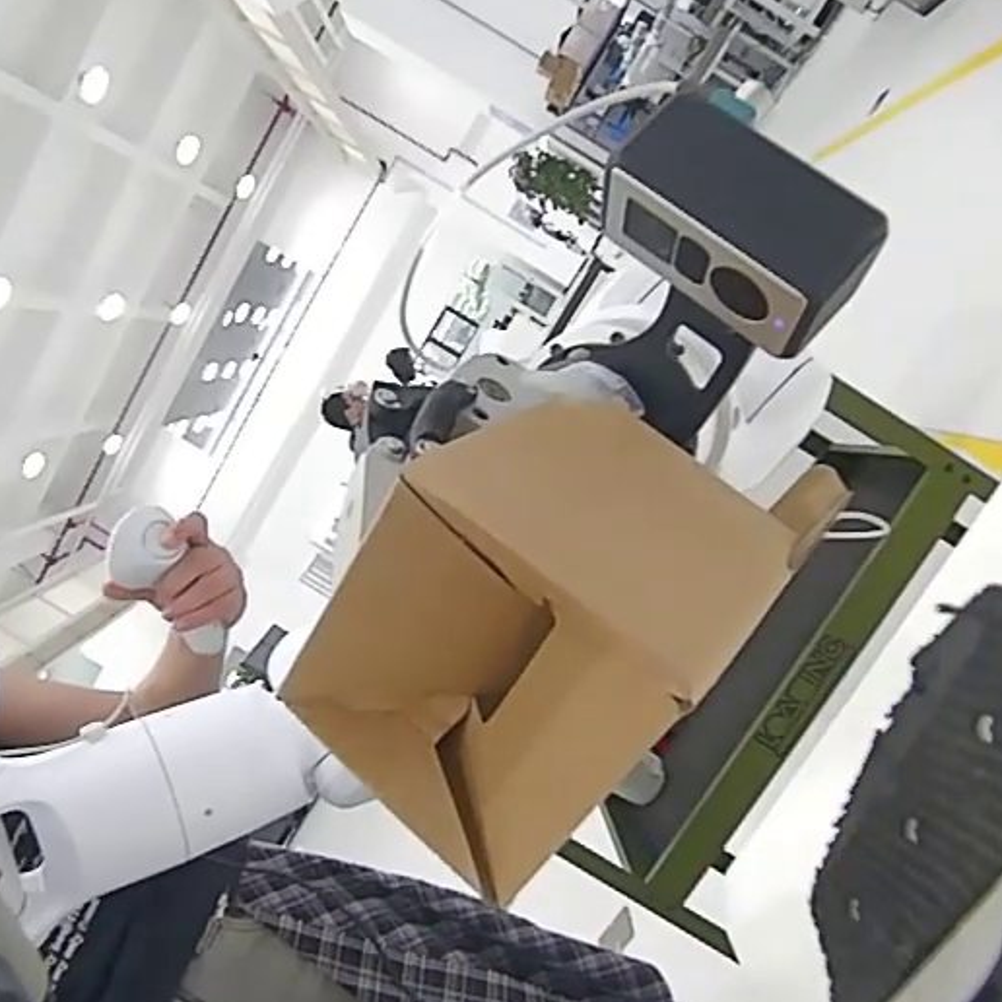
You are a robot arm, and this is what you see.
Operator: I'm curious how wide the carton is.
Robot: 7.6 centimetres
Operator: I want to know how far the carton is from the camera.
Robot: 19.1 centimetres
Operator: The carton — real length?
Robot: 12.5 centimetres
